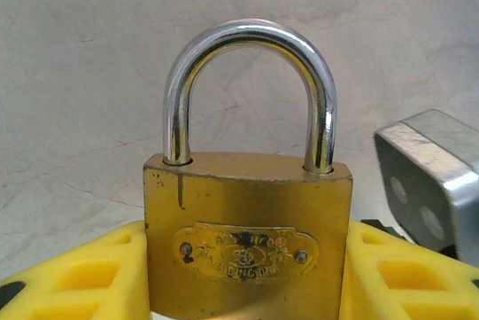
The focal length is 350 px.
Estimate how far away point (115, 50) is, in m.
0.26
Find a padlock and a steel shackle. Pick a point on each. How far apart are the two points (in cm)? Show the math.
Padlock: at (247, 227), depth ≈ 7.2 cm
Steel shackle: at (250, 32), depth ≈ 7.5 cm
Gap in the image plane ≈ 4.1 cm
Depth gap = 7.5 - 7.2 = 0.3 cm
Distance = sqrt(gap in the image plane^2 + depth gap^2) = sqrt(4.1^2 + 0.3^2) = 4.1 cm
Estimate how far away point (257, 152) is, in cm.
29.8
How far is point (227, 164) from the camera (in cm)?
8.1
